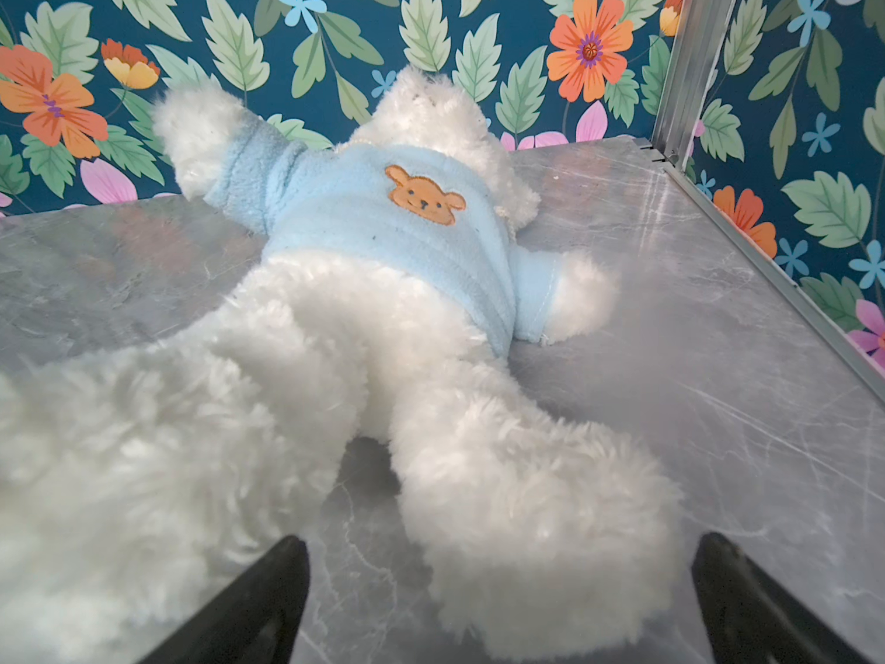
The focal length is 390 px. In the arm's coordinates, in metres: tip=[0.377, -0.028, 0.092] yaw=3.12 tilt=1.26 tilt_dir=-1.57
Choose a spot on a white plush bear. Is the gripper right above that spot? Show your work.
White plush bear: pixel (112, 476)
Where the gripper would land: (493, 568)
Gap right in the image ≈ -0.073 m
Gap up in the image ≈ 0.003 m
Image right, in the arm's axes = (cos(yaw), sin(yaw)) = (cos(3.12), sin(3.12)) = (-1.000, 0.022)
Image up, in the arm's axes = (-sin(yaw), cos(yaw)) = (-0.022, -1.000)
Move = gap right · image right + gap up · image up = -0.073 · (-1.000, 0.022) + 0.003 · (-0.022, -1.000) = (0.073, -0.005) m
Goal = tip + move = (0.377, -0.028) + (0.073, -0.005) = (0.450, -0.033) m
Distance to move = √(0.073² + (-0.005)²) = 0.073 m
Lined up (within 0.02 m)? 0.073 ≥ 0.02, so no
